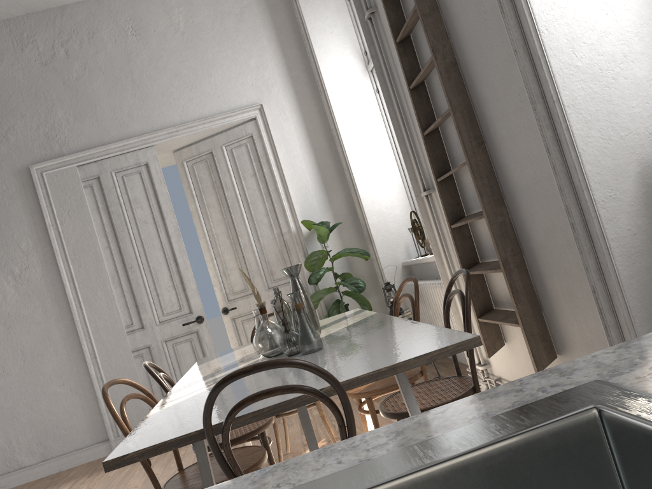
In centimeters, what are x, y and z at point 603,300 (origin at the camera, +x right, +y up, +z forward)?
(97, -18, 197)

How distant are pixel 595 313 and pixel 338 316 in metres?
1.80

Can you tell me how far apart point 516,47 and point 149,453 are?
70.1 inches

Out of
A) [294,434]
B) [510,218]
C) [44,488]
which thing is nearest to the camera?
[510,218]

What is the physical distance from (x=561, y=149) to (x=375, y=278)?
13.0 ft

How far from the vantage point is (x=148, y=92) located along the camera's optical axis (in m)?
5.76

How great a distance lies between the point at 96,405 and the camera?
217 inches

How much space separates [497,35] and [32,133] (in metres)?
4.97

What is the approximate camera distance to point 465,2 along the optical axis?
7.71 feet

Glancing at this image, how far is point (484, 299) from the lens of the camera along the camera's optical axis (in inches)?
118

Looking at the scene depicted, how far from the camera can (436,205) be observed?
3441mm

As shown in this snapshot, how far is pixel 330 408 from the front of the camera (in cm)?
150

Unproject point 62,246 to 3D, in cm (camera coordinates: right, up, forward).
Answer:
(-260, 3, 556)

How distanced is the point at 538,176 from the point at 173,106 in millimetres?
4466

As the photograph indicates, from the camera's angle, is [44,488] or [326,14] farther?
[326,14]

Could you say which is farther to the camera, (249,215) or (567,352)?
(249,215)

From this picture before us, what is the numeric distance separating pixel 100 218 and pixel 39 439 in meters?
2.21

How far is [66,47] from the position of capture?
224 inches

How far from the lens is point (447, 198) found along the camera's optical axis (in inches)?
118

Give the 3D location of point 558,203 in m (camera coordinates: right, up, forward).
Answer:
(0.87, 0.17, 2.11)

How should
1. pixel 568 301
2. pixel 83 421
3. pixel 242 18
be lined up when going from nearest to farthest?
pixel 568 301, pixel 83 421, pixel 242 18

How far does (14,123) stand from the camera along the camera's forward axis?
5596 millimetres
